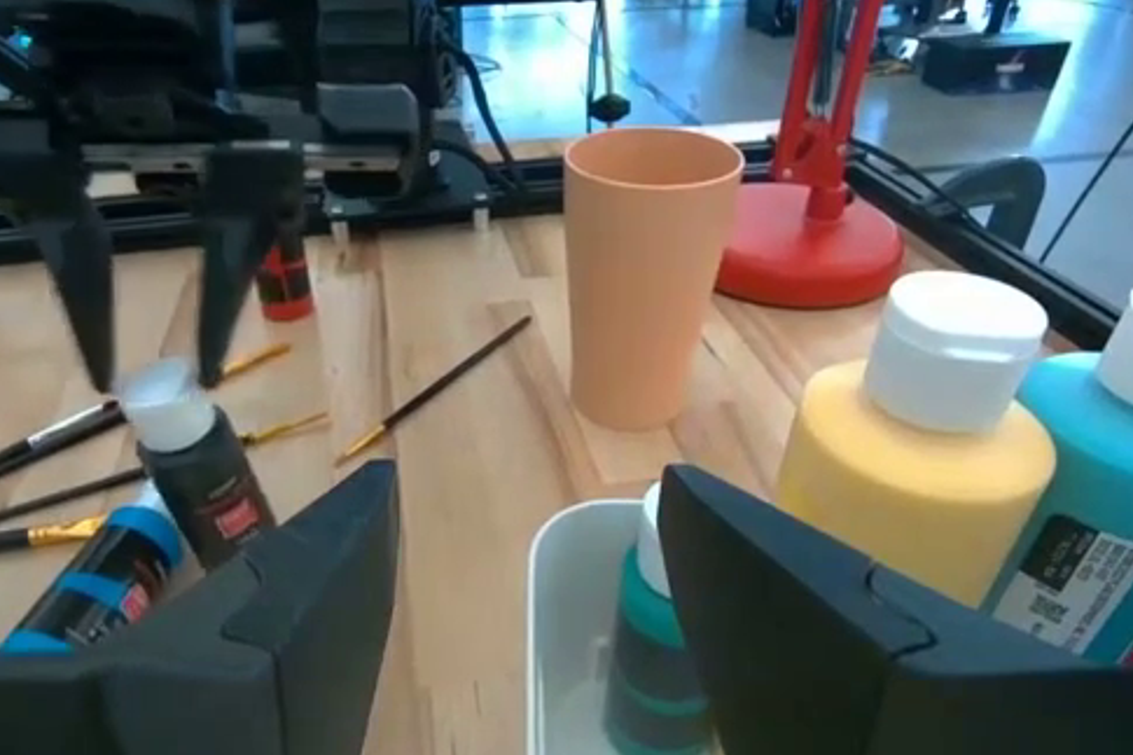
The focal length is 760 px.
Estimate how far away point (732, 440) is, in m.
0.37
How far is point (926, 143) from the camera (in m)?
3.02
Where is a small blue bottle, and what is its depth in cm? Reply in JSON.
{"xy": [1113, 573], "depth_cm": 15.6}
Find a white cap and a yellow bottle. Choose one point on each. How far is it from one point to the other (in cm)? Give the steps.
White cap: at (956, 347), depth ≈ 13.9 cm
Yellow bottle: at (914, 473), depth ≈ 14.6 cm
Offset in the image plane ≈ 2.4 cm
Depth offset = 14.6 - 13.9 = 0.7 cm
Total distance = √(offset in the image plane² + depth offset²) = √(2.4² + 0.7²) = 2.5 cm
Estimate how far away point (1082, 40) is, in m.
3.95
